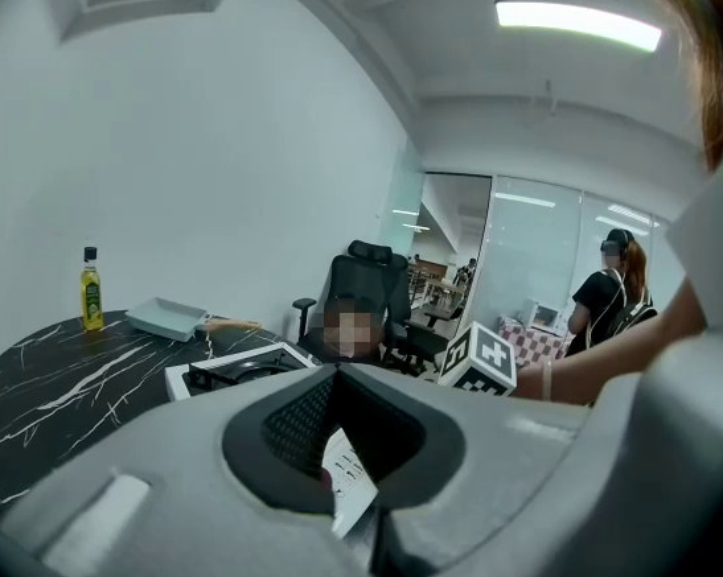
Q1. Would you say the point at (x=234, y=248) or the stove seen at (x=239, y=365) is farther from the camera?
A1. point at (x=234, y=248)

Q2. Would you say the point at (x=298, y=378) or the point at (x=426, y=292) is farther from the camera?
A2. point at (x=426, y=292)

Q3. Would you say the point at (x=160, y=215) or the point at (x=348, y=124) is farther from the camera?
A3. point at (x=348, y=124)

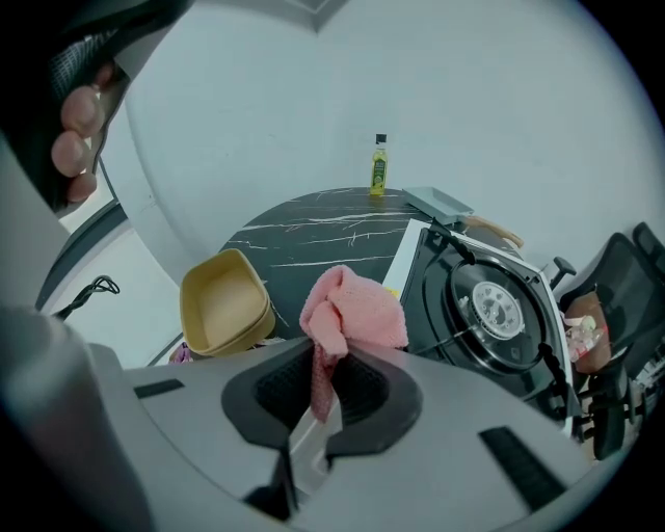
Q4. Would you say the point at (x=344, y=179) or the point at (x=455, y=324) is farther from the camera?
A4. point at (x=344, y=179)

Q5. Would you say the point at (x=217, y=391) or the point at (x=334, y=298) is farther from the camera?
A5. point at (x=334, y=298)

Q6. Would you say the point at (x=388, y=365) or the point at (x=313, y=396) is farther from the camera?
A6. point at (x=313, y=396)

